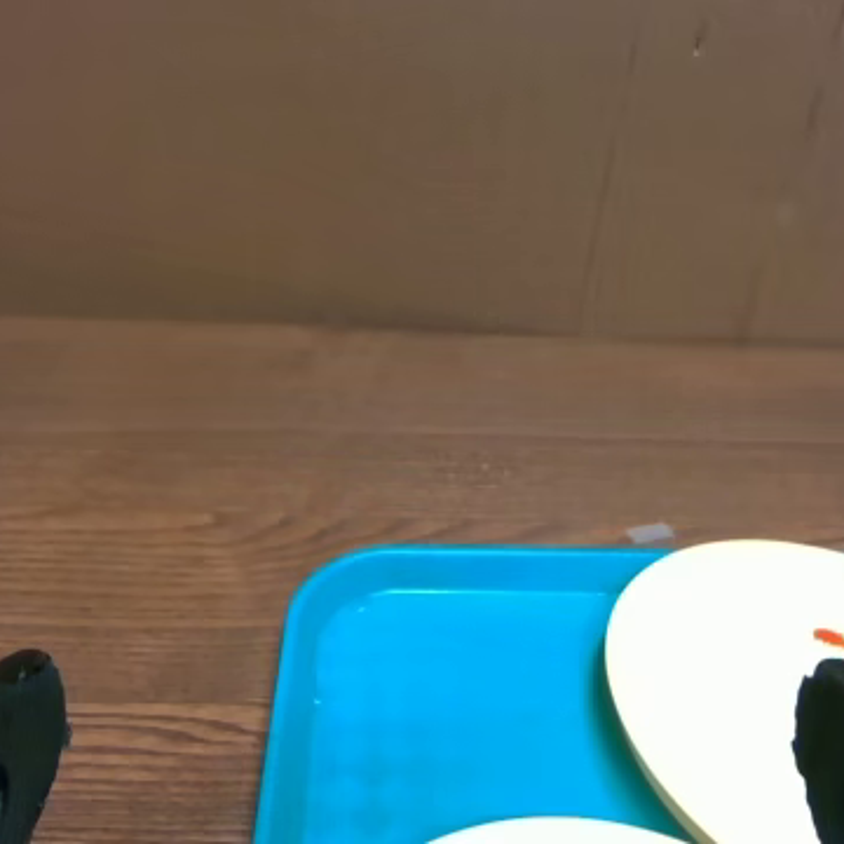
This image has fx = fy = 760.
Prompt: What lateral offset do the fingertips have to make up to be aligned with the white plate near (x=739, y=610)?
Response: Close to 0.138m to the right.

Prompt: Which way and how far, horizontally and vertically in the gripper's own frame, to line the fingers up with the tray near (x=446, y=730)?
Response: You'd move 0.006m to the right and 0.155m down.

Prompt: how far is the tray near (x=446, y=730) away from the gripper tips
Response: I estimate 0.205m.

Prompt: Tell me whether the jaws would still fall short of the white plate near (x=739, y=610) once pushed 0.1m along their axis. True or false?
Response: true

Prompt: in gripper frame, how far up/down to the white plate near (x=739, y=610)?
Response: Shift 0.152m down.

